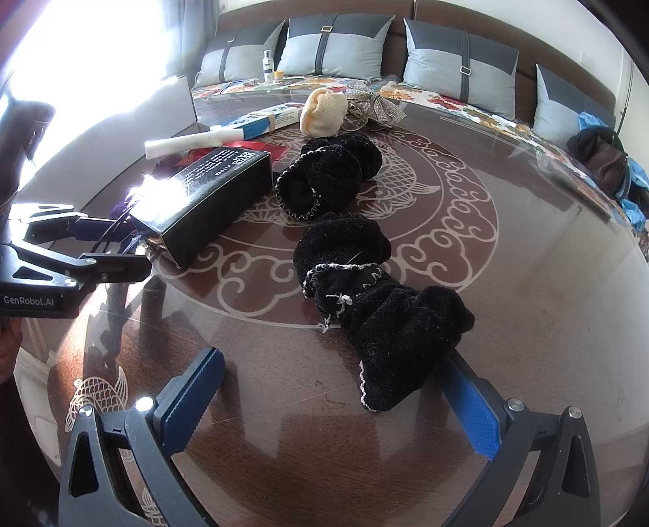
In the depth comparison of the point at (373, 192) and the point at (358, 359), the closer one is the point at (358, 359).
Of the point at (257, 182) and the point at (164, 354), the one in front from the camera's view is the point at (164, 354).
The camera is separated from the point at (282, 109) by 276 millimeters.
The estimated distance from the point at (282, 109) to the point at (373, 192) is 203 millimeters.
